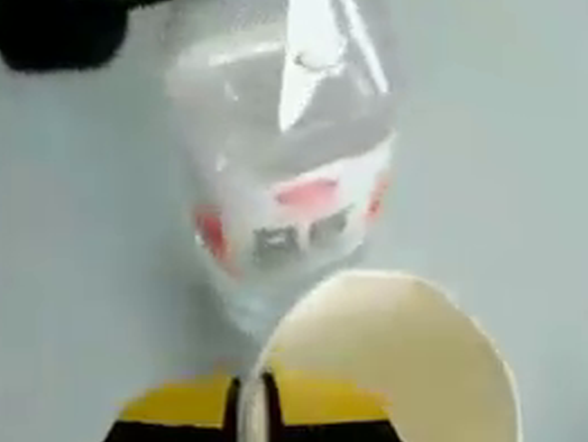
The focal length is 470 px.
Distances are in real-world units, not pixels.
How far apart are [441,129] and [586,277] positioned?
116 mm

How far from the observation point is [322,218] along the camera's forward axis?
115 mm

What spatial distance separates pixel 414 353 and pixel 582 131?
0.22m

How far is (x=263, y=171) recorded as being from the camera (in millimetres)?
102

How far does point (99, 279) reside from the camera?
19.8cm

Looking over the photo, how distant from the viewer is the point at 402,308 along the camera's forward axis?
5.36 inches

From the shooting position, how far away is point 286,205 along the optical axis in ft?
0.36

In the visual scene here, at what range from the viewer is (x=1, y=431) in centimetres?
15.4

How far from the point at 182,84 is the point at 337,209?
0.155ft

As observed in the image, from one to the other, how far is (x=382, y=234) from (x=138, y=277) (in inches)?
4.39

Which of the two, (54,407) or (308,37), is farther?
(54,407)

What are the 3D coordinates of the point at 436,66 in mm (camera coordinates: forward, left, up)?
(290, -95, 98)

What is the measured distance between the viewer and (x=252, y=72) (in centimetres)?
8.9

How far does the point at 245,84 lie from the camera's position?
9.0 centimetres

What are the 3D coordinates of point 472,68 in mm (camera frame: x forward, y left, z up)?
(290, -121, 98)

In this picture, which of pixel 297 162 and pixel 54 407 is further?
pixel 54 407

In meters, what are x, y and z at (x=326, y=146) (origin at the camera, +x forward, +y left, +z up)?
(0.101, -0.007, 0.016)

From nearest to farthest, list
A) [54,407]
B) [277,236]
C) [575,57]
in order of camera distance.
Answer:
[277,236] < [54,407] < [575,57]

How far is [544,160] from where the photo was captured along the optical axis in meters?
0.25

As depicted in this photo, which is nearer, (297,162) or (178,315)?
(297,162)

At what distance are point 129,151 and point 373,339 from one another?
169 millimetres

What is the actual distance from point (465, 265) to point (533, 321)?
42 millimetres

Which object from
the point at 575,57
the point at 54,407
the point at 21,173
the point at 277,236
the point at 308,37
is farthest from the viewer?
the point at 575,57
